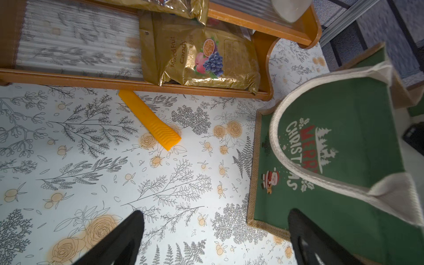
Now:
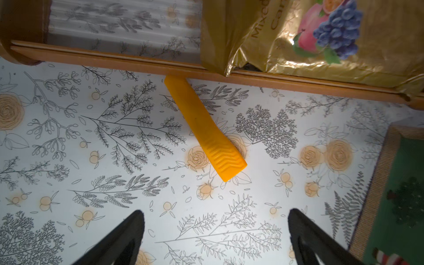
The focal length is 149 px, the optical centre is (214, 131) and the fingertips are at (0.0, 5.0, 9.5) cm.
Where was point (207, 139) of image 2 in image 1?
[153, 126]
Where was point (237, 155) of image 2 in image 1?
[174, 133]
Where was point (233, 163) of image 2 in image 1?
[172, 137]
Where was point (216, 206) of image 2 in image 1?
[165, 170]
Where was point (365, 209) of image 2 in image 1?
[254, 155]
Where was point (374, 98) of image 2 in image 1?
[244, 96]
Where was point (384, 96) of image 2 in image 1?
[245, 94]
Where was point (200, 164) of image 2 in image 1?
[150, 144]
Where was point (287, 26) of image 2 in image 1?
[188, 62]
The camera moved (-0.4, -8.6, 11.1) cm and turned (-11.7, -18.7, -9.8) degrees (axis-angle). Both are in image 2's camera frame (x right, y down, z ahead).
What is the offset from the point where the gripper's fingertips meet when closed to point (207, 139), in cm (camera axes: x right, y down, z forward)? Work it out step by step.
Match in image 1: (153, 126)
Lens distortion: small
With the camera's turn undone = (153, 126) rotated by (11.7, 18.7, 9.8) degrees = (208, 90)
Shift in y = 90 - 139 = -49 px
Pixels from centre = 90 - 131 = -41 px
Depth = (focal length * move down - pixels from centre * move ahead) / shift = (149 * (-8.6) - (-41) * 11.1) / (-49) = (-1281.4 - (-455.1)) / (-49) = -826.3 / (-49) = 16.9 cm
Right of the camera = (x - centre x) * depth / focal length = (207 - 214) * 16.9 / 149 = -0.8 cm
Down from the camera = (y - centre y) * depth / focal length = (139 - 131) * 16.9 / 149 = 0.9 cm
From the fingertips = (right, down, depth) - fingertips = (-0.8, 0.9, 16.9) - (0.0, 5.0, 9.5) = (-0.8, -4.1, 7.4) cm
If I closed now, would that point be between the fingertips? no
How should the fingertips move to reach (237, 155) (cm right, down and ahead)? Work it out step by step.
Match in image 1: (174, 133)
Lens distortion: small
With the camera's turn undone = (174, 133) rotated by (11.7, 18.7, 9.8) degrees = (226, 100)
Shift in y = 100 - 155 = -55 px
Pixels from centre = 100 - 131 = -31 px
Depth = (focal length * move down - pixels from centre * move ahead) / shift = (149 * (-8.6) - (-31) * 11.1) / (-55) = (-1281.4 - (-344.1)) / (-55) = -937.3 / (-55) = 17.0 cm
Right of the camera: about 2.7 cm
Down from the camera: about 2.5 cm
From the fingertips = (right, down, depth) - fingertips = (2.7, 2.5, 17.0) - (0.0, 5.0, 9.5) = (2.7, -2.5, 7.5) cm
If I closed now, would that point be between the fingertips? no
